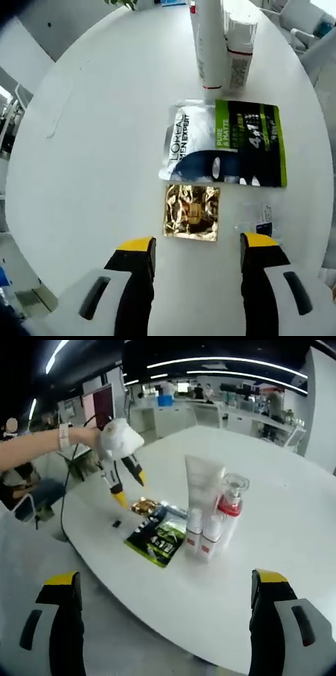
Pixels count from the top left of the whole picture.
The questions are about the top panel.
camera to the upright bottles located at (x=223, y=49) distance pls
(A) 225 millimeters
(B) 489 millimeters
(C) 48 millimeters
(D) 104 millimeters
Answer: D
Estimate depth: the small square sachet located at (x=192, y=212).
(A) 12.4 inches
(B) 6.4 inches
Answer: B
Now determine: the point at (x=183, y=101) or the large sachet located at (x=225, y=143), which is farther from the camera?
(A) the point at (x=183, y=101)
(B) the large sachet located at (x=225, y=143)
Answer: A
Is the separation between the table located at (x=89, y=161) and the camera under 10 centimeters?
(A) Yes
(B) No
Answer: B
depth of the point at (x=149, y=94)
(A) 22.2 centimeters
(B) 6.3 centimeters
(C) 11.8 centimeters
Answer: A
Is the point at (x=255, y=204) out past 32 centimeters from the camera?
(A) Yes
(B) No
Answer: B
